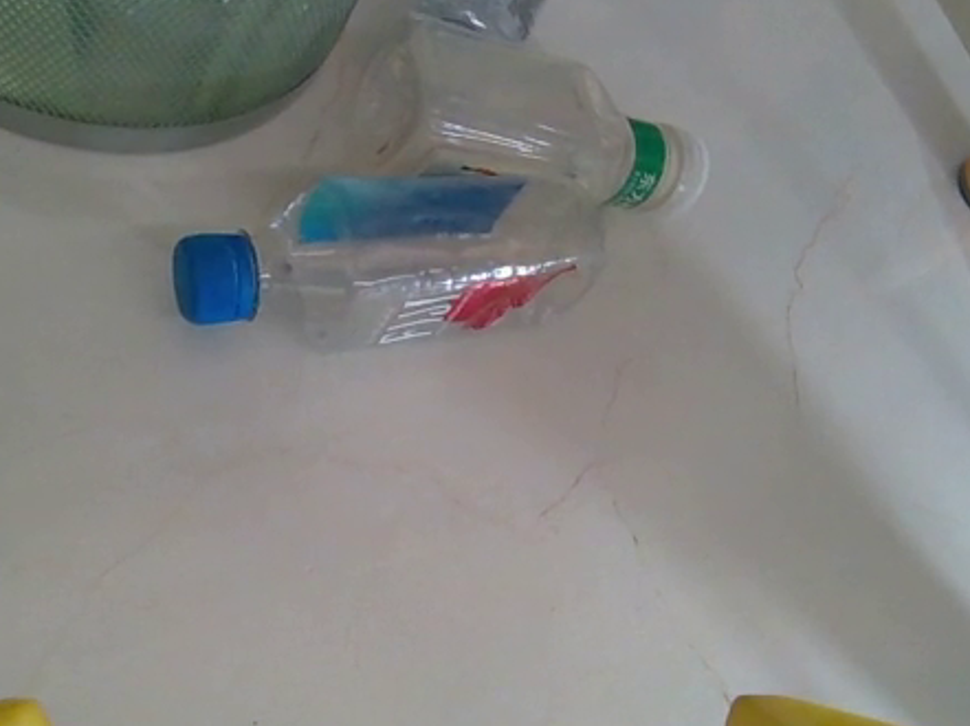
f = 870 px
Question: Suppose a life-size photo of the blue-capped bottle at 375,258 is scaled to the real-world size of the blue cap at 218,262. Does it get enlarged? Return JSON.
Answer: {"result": "no"}

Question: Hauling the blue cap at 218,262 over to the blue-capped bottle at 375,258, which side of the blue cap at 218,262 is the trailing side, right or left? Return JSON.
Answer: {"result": "left"}

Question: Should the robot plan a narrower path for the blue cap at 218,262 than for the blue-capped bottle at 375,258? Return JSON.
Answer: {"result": "yes"}

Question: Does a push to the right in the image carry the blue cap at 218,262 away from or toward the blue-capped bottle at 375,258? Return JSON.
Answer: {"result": "toward"}

